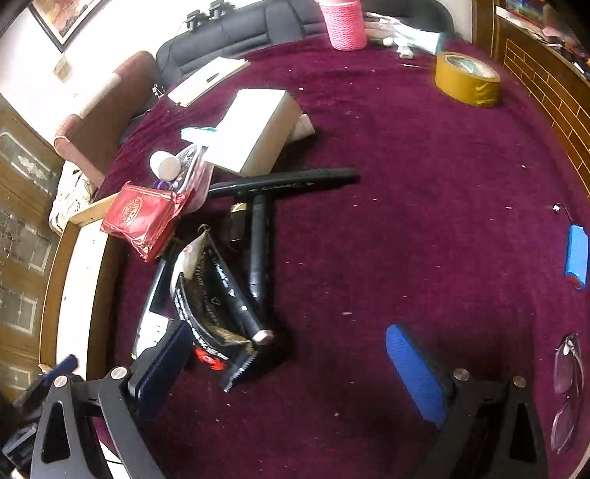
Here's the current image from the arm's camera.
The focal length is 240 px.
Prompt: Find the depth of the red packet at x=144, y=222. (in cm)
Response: Approximately 22.2 centimetres.

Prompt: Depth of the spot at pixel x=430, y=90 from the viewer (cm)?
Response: About 27.9 centimetres.

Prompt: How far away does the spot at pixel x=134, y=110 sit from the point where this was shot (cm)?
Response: Close to 119.9 centimetres.

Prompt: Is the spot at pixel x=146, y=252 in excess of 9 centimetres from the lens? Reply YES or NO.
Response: YES

